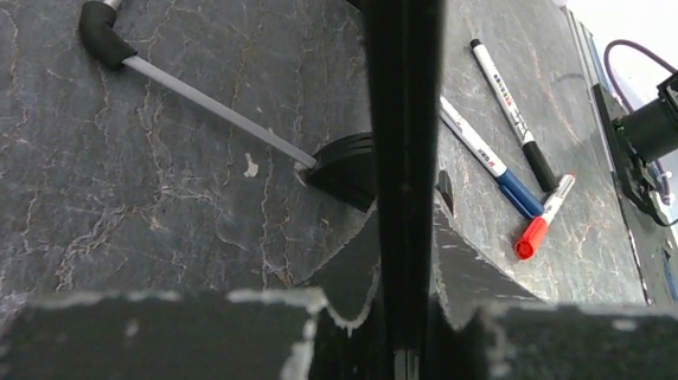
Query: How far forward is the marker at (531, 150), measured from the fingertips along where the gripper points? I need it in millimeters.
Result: It's 164 millimeters.
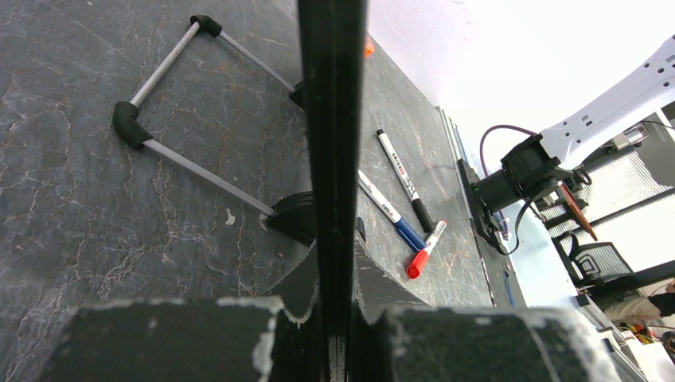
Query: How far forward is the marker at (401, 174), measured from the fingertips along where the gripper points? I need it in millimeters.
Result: It's 198 millimeters.
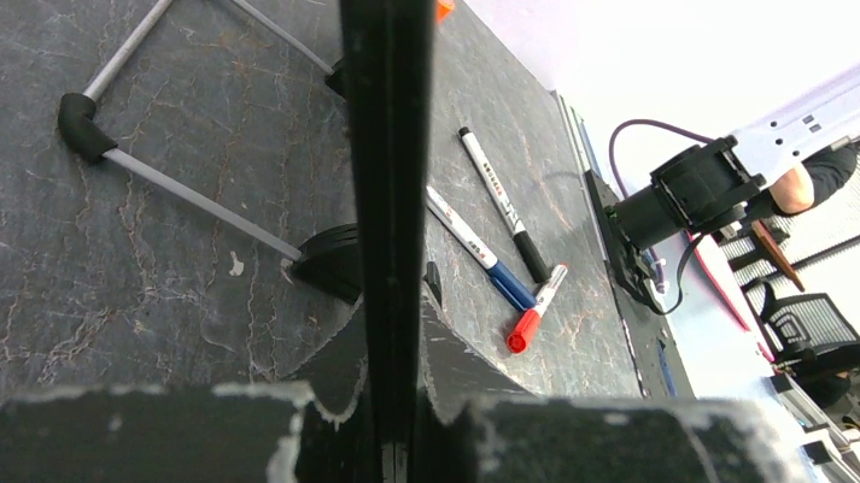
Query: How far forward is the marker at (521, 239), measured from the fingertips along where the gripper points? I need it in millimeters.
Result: It's 164 millimeters.
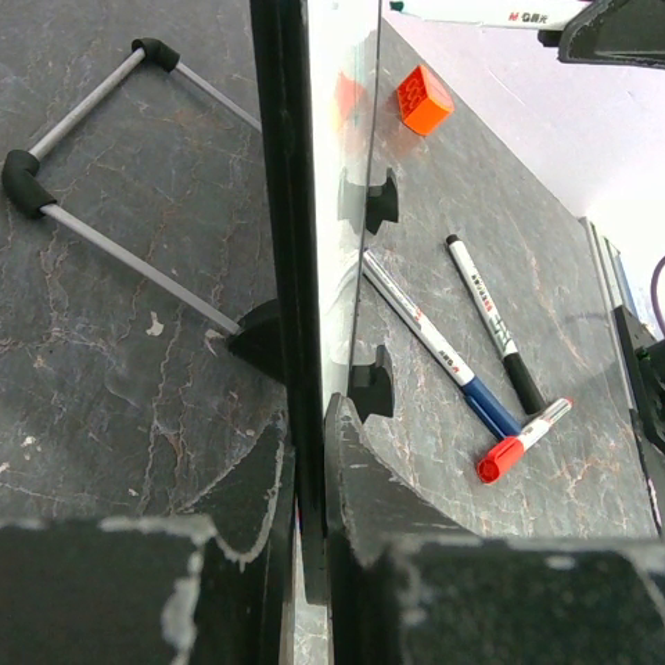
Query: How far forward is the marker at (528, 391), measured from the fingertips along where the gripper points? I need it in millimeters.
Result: It's 133 millimeters.
